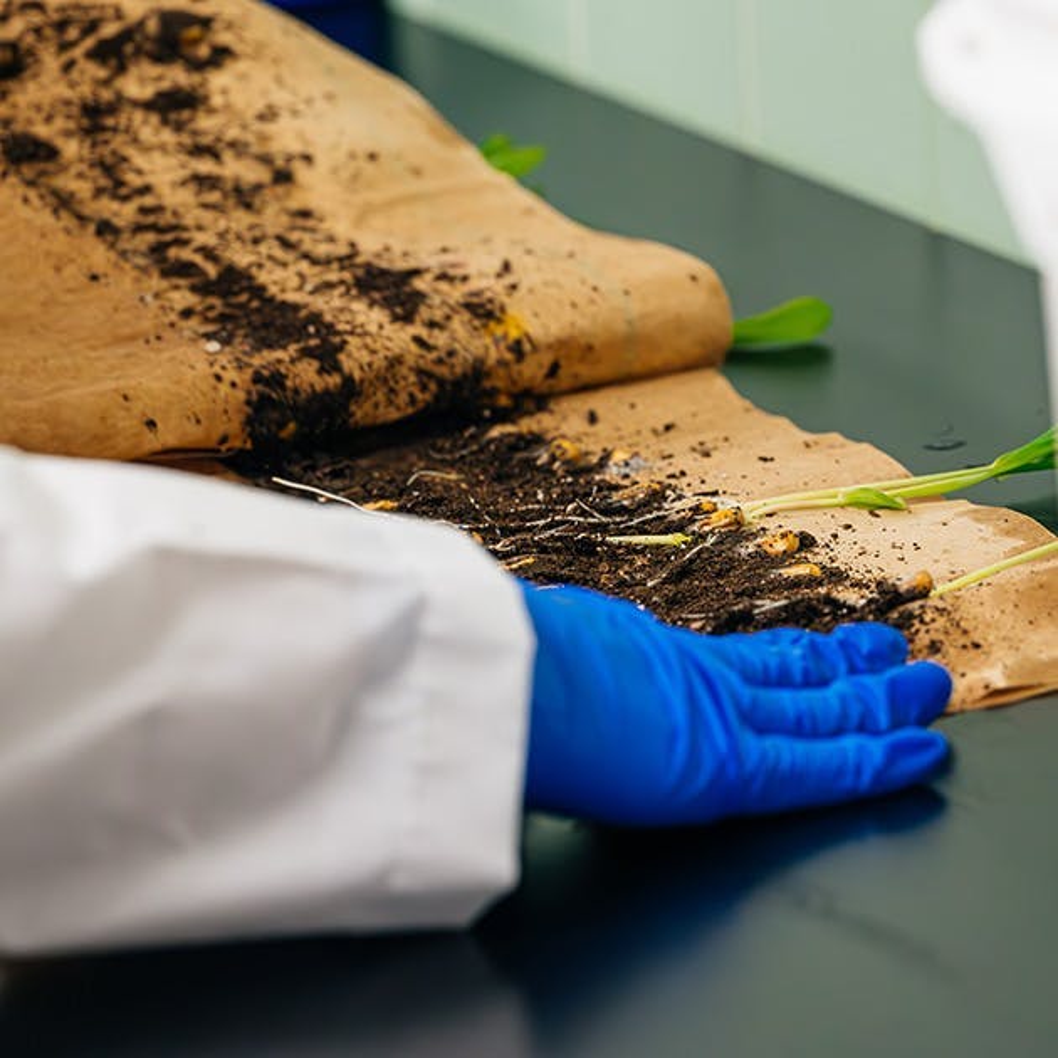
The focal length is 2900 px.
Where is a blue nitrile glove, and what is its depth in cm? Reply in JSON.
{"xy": [717, 716], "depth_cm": 102.3}
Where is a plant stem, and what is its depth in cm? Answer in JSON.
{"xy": [652, 539], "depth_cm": 123.4}
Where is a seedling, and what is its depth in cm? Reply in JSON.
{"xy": [783, 324], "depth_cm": 150.2}
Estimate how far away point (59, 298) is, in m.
1.476
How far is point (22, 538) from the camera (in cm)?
90.2
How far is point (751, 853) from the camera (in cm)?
103.1
